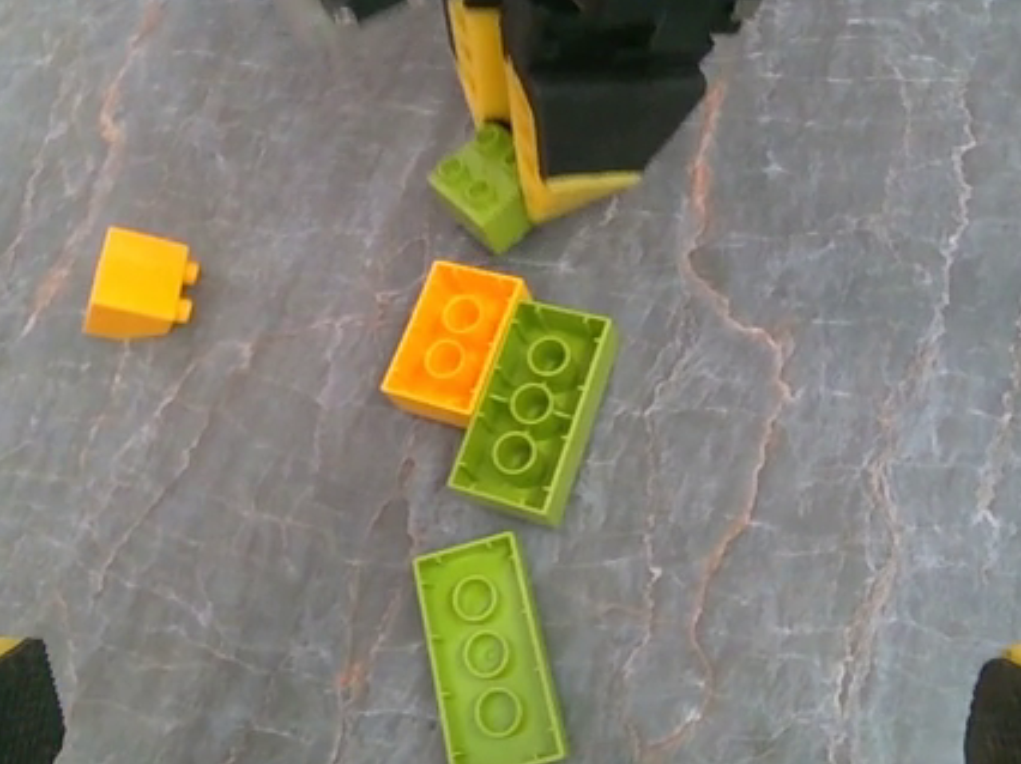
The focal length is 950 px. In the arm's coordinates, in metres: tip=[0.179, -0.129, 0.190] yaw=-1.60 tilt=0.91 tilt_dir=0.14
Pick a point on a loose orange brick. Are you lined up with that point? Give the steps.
Loose orange brick: pixel (454, 341)
Going straight down, the gripper lands at: (668, 742)
Error right in the image ≈ -0.055 m
Error up in the image ≈ 0.118 m
Image right, in the arm's axes = (cos(yaw), sin(yaw)) = (cos(-1.60), sin(-1.60)) = (-0.029, -1.000)
Image up, in the arm's axes = (-sin(yaw), cos(yaw)) = (1.000, -0.029)
Move = error right × image right + error up × image up = -0.055 × (-0.029, -1.000) + 0.118 × (1.000, -0.029) = (0.120, 0.052) m
New position = tip + move = (0.179, -0.129) + (0.120, 0.052) = (0.299, -0.077) m
Distance to move = √(0.120² + 0.052²) = 0.131 m
Lined up (within 0.02 m)? 0.131 ≥ 0.02, so no
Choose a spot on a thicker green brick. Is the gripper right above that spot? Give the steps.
Thicker green brick: pixel (535, 413)
Going straight down, the gripper lands at: (668, 742)
Error right in the image ≈ -0.032 m
Error up in the image ≈ 0.096 m
Image right, in the arm's axes = (cos(yaw), sin(yaw)) = (cos(-1.60), sin(-1.60)) = (-0.029, -1.000)
Image up, in the arm's axes = (-sin(yaw), cos(yaw)) = (1.000, -0.029)
Move = error right × image right + error up × image up = -0.032 × (-0.029, -1.000) + 0.096 × (1.000, -0.029) = (0.097, 0.029) m
New position = tip + move = (0.179, -0.129) + (0.097, 0.029) = (0.276, -0.100) m
Distance to move = √(0.097² + 0.029²) = 0.101 m
Lined up (within 0.02 m)? 0.101 ≥ 0.02, so no
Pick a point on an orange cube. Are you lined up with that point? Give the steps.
Orange cube: pixel (142, 288)
Going straight down, the gripper lands at: (668, 742)
Error right in the image ≈ -0.175 m
Error up in the image ≈ 0.154 m
Image right, in the arm's axes = (cos(yaw), sin(yaw)) = (cos(-1.60), sin(-1.60)) = (-0.029, -1.000)
Image up, in the arm's axes = (-sin(yaw), cos(yaw)) = (1.000, -0.029)
Move = error right × image right + error up × image up = -0.175 × (-0.029, -1.000) + 0.154 × (1.000, -0.029) = (0.159, 0.171) m
New position = tip + move = (0.179, -0.129) + (0.159, 0.171) = (0.338, 0.042) m
Distance to move = √(0.159² + 0.171²) = 0.233 m
Lined up (within 0.02 m)? 0.233 ≥ 0.02, so no
